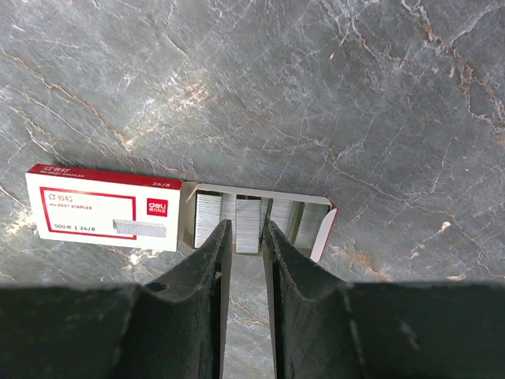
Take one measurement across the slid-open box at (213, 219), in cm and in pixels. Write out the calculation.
Real size: about 15.1 cm
Endpoints: (30, 200), (330, 232)
Size in the image = sqrt((330 - 30)^2 + (232 - 200)^2) = 302 px
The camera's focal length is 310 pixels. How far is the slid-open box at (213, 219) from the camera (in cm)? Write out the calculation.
Distance from the camera = focal length * real size / size in the image = 310 * 15.1 / 302 = 15.5 cm
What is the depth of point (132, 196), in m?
0.147
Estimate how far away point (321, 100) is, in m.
0.134
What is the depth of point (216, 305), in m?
0.081
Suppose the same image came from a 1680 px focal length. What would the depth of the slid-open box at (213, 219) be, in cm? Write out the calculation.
Distance from the camera = focal length * real size / size in the image = 1680 * 15.1 / 302 = 84.0 cm
